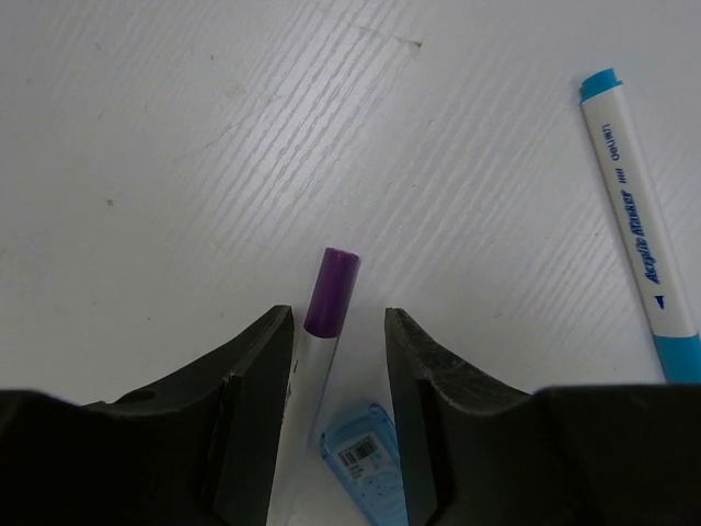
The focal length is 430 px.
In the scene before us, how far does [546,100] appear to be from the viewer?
14.4 centimetres

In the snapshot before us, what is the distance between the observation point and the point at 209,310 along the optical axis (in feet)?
0.508

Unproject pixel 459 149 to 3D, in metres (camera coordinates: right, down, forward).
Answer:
(0.036, -0.041, 0.147)

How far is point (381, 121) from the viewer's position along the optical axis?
0.483 feet

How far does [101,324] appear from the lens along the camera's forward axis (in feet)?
0.514

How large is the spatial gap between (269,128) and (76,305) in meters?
0.096

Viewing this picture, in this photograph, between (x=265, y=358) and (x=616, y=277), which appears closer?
(x=265, y=358)

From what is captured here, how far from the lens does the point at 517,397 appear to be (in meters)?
0.072

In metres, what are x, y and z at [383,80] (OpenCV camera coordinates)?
(0.010, -0.065, 0.146)

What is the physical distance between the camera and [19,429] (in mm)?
33

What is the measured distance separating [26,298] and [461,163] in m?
0.165

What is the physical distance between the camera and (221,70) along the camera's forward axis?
148 millimetres

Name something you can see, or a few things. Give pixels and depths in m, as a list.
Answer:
- blue-tipped pen (642,230): 0.140 m
- purple-capped pen (332,287): 0.147 m

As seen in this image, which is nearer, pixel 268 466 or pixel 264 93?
pixel 268 466

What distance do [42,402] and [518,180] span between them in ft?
0.475

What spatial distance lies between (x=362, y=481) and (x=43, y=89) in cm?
17.6

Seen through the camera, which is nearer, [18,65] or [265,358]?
[265,358]

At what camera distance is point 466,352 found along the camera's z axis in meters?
0.152
